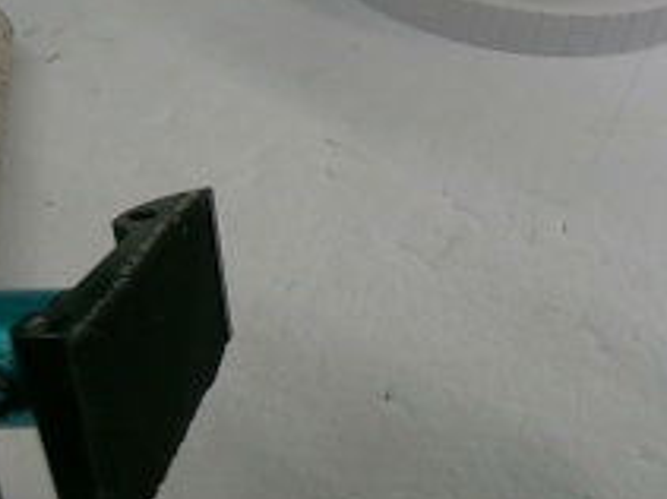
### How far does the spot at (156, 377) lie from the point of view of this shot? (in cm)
Around 9 cm.

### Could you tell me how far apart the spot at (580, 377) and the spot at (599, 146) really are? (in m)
Around 0.07 m.

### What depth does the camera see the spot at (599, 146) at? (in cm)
Around 18 cm.

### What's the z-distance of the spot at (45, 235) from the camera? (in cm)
Around 17 cm.

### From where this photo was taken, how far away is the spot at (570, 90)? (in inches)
Around 8 in.

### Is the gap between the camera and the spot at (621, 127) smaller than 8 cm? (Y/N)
N.

